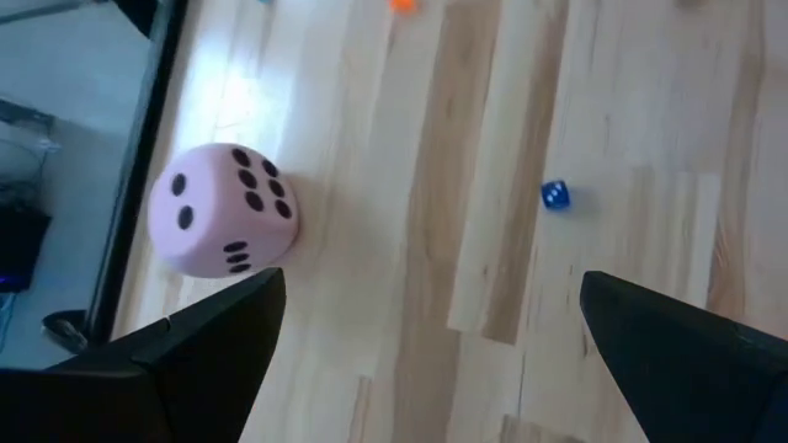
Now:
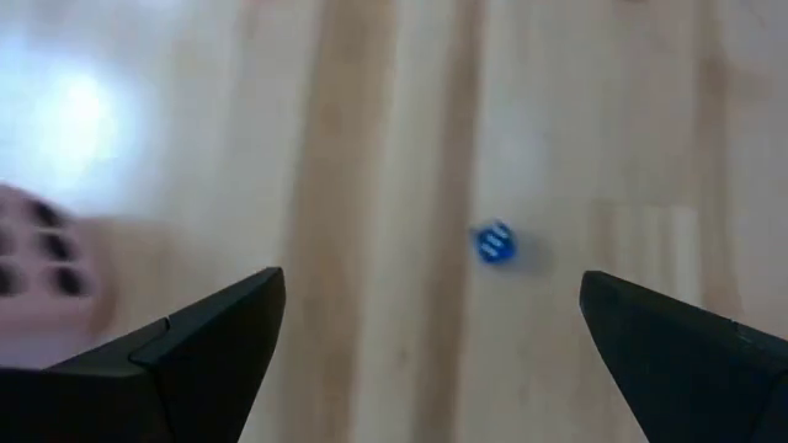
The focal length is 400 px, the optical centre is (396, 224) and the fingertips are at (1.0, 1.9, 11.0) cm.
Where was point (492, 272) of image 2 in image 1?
[554, 216]
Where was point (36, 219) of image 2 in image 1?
[265, 171]
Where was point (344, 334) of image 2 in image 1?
[447, 252]
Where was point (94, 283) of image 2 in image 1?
[292, 211]
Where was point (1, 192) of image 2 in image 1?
[249, 153]
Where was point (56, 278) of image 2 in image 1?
[276, 206]
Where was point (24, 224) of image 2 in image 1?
[261, 173]
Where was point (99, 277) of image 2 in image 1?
[295, 208]
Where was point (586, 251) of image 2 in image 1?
[626, 204]
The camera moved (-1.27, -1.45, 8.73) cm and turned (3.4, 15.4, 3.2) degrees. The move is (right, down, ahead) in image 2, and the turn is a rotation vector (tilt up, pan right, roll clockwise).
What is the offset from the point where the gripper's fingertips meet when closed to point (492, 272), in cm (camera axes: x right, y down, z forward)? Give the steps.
Match in image 1: (554, 216)
Lens distortion: small
Without the rotation = (554, 216) rotated by (-3.4, -15.4, -3.2) degrees = (439, 234)
Shift in x = 439 - 492 = -53 px
Pixels from centre = 439 - 396 = 43 px
Depth = (focal length * move right - pixels from centre * move ahead) / shift = (400 * (-1.27) - 43 * 8.73) / (-53) = (-508 - 375.39) / (-53) = -883.39 / (-53) = 16.7 cm
Right of the camera = (x - centre x) * depth / focal length = (492 - 396) * 16.7 / 400 = 4.0 cm
Down from the camera = (y - centre y) * depth / focal length = (272 - 224) * 16.7 / 400 = 2.0 cm
Offset = (right, down, depth) - fingertips = (4.0, 2.0, 16.7) - (1.0, 1.9, 11.0) = (3.0, 0.1, 5.7) cm
Is that point where the fingertips would close? no
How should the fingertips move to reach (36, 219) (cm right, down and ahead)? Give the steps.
Match in image 1: (265, 171)
Lens distortion: small
Without the rotation = (265, 171) rotated by (-3.4, -15.4, -3.2) degrees = (130, 201)
Shift in x = 130 - 36 = 94 px
Pixels from centre = 130 - 396 = -266 px
Depth = (focal length * move right - pixels from centre * move ahead) / shift = (400 * (-1.27) - (-266) * 8.73) / 94 = (-508 - (-2322.18)) / 94 = 1814.18 / 94 = 19.3 cm
Right of the camera ≈ -17.7 cm
Down from the camera ≈ -0.2 cm
Offset = (right, down, depth) - fingertips = (-17.7, -0.2, 19.3) - (1.0, 1.9, 11.0) = (-18.7, -2.1, 8.3) cm
Is that point where the fingertips would close? no
